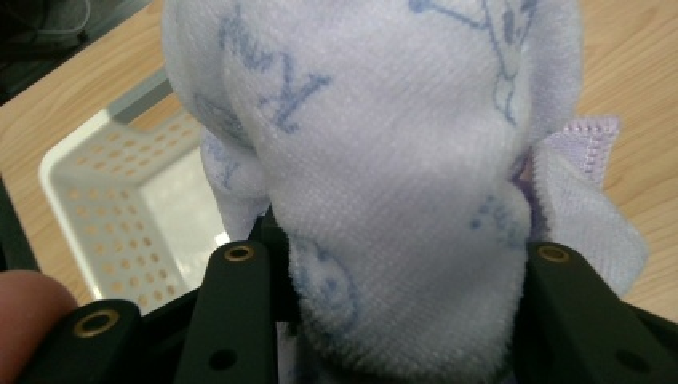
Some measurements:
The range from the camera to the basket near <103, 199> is 0.265 m.
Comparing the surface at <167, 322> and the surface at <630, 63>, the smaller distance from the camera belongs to the surface at <167, 322>.
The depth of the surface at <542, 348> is 0.064 m.
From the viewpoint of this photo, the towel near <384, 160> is 0.059 m away.
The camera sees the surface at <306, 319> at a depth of 0.073 m.
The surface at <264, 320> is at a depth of 0.058 m.
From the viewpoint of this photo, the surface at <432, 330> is 0.066 m away.
